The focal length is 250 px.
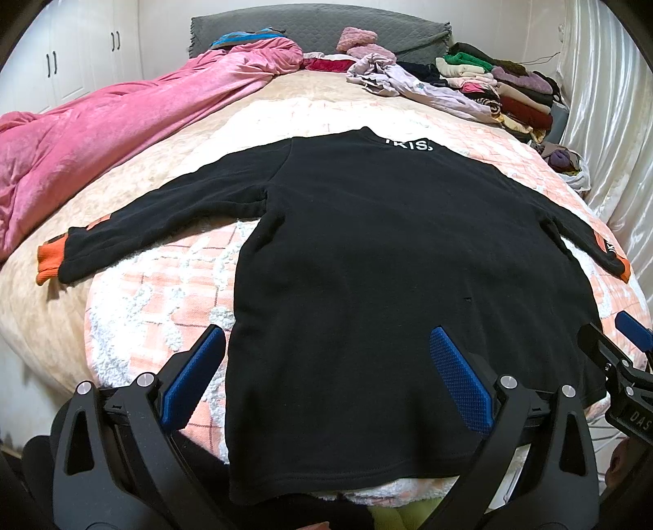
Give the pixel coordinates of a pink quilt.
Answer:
(102, 139)

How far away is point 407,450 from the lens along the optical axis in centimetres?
11.2

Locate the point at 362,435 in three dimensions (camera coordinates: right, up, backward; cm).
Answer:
(2.1, -10.3, -11.9)

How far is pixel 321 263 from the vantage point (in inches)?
7.37

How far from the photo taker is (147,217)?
21.7 cm

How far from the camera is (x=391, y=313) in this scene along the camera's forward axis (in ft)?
0.553

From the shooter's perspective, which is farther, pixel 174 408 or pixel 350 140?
pixel 350 140

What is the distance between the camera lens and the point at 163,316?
0.164 metres

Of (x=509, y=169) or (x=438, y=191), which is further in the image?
(x=509, y=169)

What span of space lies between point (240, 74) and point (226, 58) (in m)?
0.128

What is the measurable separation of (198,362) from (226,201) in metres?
0.187

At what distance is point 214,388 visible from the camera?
13.9 cm

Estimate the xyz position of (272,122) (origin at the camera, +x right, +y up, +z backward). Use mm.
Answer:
(-115, 294, -472)

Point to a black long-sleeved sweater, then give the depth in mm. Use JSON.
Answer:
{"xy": [367, 265], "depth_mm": 191}

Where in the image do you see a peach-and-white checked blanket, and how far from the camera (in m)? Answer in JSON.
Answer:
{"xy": [155, 294], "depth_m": 0.175}

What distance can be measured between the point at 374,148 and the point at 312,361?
0.993 feet

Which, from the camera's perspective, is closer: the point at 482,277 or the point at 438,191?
the point at 482,277

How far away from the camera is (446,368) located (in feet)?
0.296

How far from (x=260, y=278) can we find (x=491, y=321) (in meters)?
0.183

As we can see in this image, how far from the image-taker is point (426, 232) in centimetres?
22.2
